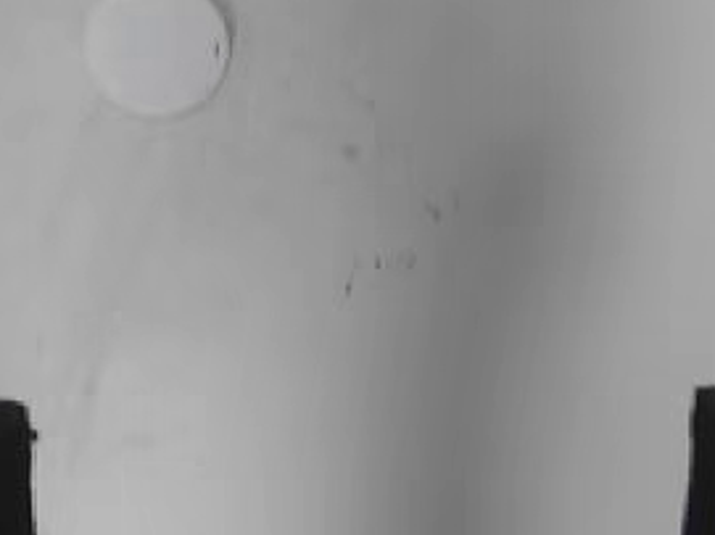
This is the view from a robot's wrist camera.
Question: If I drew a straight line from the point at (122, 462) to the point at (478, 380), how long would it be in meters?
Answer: 0.100 meters.

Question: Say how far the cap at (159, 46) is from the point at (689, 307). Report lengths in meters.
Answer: 0.166 meters.

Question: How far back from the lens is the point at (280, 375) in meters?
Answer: 0.359 meters.

